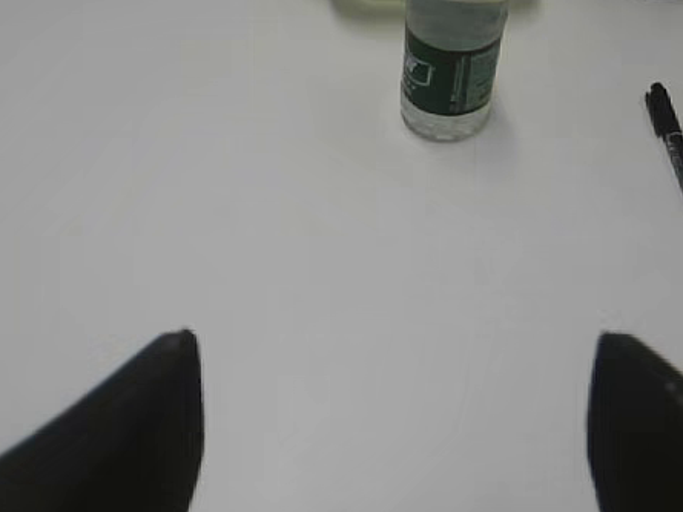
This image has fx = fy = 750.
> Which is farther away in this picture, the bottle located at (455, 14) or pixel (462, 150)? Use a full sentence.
In terms of distance to the camera, between the bottle located at (455, 14) and pixel (462, 150) the larger belongs to pixel (462, 150).
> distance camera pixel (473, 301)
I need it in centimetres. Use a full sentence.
From the viewpoint of this photo, pixel (473, 301) is 41.4 cm away.
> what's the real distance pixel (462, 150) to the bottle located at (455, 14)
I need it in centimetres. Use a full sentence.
The distance from pixel (462, 150) to the bottle located at (455, 14) is 10.2 cm.
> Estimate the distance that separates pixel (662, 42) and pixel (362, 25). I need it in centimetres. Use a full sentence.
The real-world distance between pixel (662, 42) and pixel (362, 25) is approximately 22.3 cm.
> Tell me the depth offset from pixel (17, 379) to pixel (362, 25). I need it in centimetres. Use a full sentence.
Along the optical axis, pixel (362, 25) is offset behind pixel (17, 379) by 16.2 cm.
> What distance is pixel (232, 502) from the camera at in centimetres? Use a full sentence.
The range from the camera to pixel (232, 502) is 35.5 cm.
